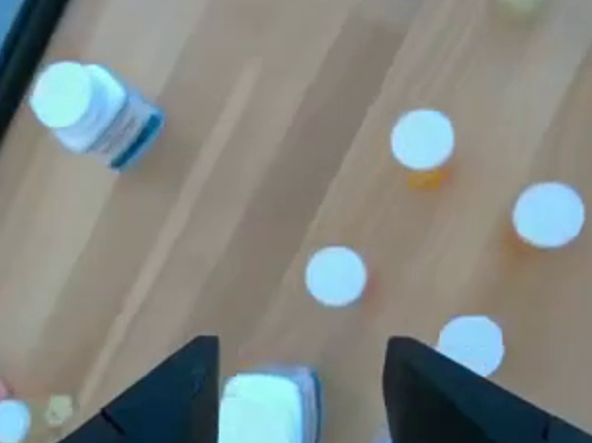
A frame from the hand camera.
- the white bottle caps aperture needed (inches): 1
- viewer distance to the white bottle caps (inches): 11
